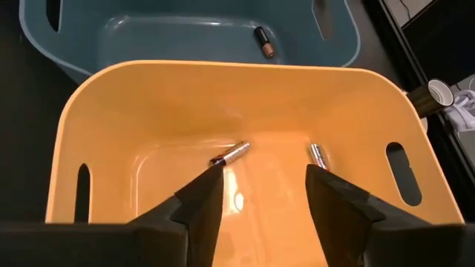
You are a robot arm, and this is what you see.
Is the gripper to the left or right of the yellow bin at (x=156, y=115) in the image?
right
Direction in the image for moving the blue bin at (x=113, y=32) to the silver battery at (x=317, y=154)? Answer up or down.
down
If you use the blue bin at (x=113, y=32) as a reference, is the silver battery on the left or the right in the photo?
right
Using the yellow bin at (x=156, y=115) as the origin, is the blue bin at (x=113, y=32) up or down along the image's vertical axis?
up
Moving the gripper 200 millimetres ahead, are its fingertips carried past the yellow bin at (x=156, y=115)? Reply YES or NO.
YES
